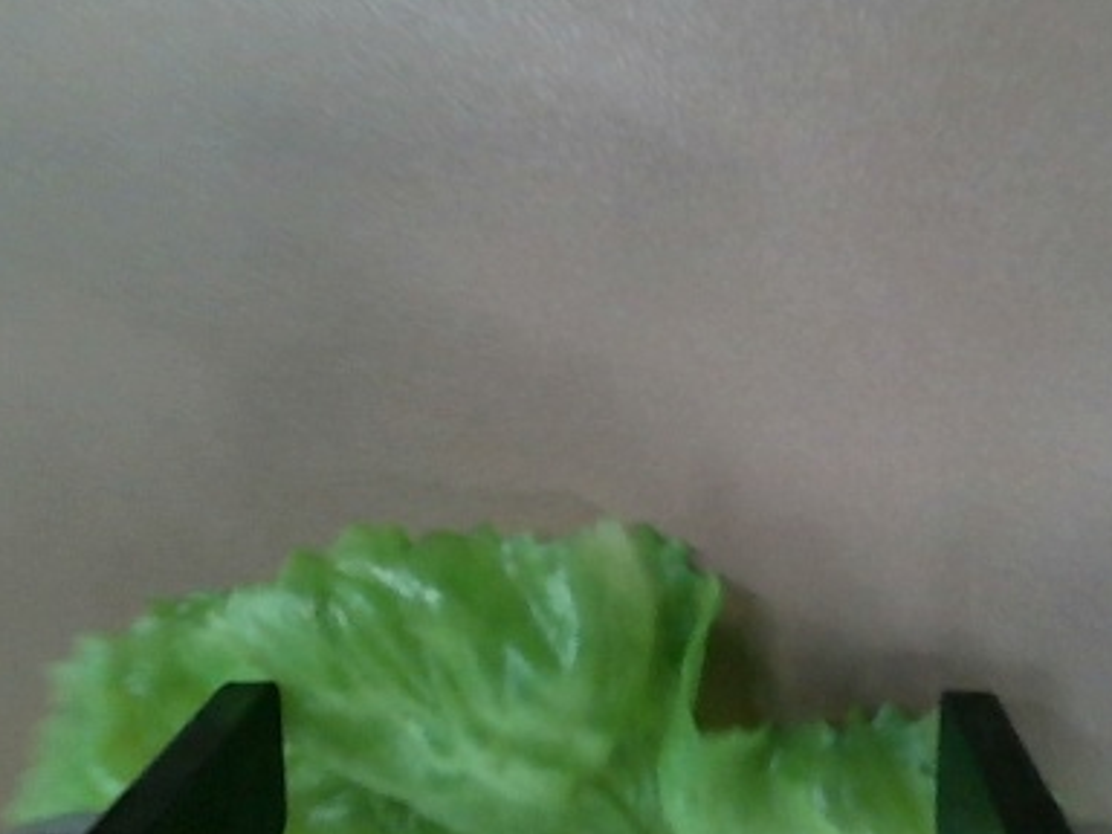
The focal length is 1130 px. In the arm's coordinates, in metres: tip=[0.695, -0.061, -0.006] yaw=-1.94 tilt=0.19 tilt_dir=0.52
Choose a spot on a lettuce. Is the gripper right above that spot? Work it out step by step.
Lettuce: at (522, 818)
Where the gripper would land: (619, 716)
Offset right in the picture ≈ -0.010 m
Offset up in the picture ≈ -0.008 m
Picture right, in the arm's axes = (cos(yaw), sin(yaw)) = (cos(-1.94), sin(-1.94)) = (-0.361, -0.933)
Picture up, in the arm's axes = (-sin(yaw), cos(yaw)) = (0.933, -0.361)
Move = offset right × picture right + offset up × picture up = -0.010 × (-0.361, -0.933) + (-0.008) × (0.933, -0.361) = (-0.004, 0.012) m
Target = tip + move = (0.695, -0.061) + (-0.004, 0.012) = (0.691, -0.049) m
Distance to move = √((-0.004)² + 0.012²) = 0.013 m
Lined up (within 0.02 m)? 0.013 < 0.02, so yes
